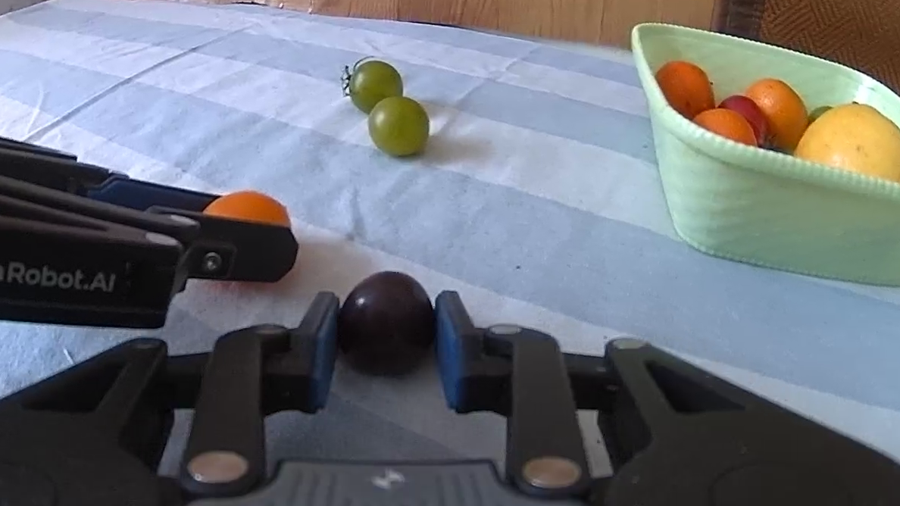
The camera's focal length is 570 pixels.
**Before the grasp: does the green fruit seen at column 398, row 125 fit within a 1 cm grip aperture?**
No

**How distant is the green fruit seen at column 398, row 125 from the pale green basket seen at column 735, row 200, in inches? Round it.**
About 6 in apart.

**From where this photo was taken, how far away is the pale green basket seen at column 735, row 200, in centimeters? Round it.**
Its depth is about 17 cm.

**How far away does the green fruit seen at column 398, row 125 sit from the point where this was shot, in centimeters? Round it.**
Somewhere near 25 cm.

